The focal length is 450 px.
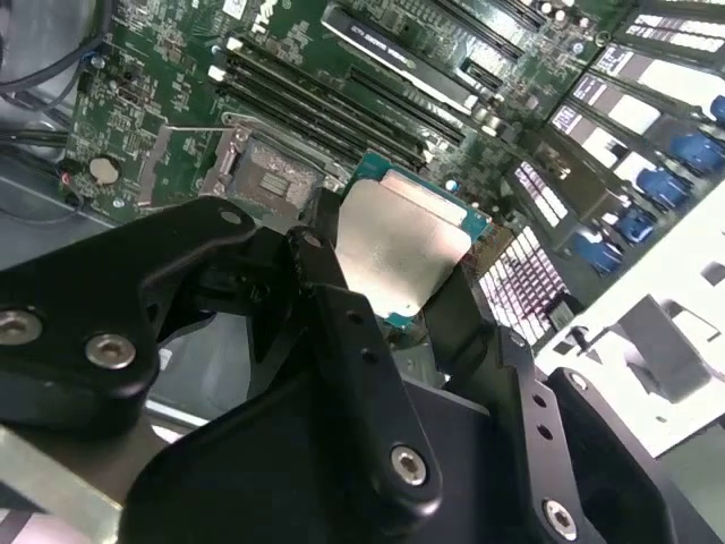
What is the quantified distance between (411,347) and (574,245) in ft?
0.539

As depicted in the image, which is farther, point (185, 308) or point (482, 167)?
point (482, 167)

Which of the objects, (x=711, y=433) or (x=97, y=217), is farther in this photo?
(x=711, y=433)

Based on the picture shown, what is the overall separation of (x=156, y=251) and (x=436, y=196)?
8.3 centimetres

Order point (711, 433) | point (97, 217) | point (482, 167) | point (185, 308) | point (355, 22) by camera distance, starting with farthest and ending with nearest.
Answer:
point (711, 433), point (97, 217), point (482, 167), point (355, 22), point (185, 308)

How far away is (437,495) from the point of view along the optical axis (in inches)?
2.35

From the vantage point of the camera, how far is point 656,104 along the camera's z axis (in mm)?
218

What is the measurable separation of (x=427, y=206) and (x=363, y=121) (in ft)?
0.631

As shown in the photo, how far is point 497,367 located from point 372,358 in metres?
0.040

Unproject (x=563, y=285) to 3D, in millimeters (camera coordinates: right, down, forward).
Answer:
(112, 8, 246)

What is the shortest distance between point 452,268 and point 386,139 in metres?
0.192

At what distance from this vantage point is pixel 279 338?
97mm

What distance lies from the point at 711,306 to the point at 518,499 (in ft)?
1.416

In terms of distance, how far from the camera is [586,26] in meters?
0.267

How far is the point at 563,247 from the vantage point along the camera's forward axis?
23.6 cm

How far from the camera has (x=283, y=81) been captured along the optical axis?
294 mm

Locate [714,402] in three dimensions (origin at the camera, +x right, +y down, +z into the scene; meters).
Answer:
(0.388, 0.146, 0.487)

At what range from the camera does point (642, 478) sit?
3.43 inches

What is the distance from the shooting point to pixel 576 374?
0.372ft

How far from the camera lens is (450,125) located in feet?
1.013

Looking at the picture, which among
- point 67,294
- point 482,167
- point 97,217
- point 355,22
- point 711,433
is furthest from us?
point 711,433

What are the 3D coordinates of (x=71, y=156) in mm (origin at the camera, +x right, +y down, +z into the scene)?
(-212, -83, 326)

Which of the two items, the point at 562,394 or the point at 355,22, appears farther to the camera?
the point at 355,22
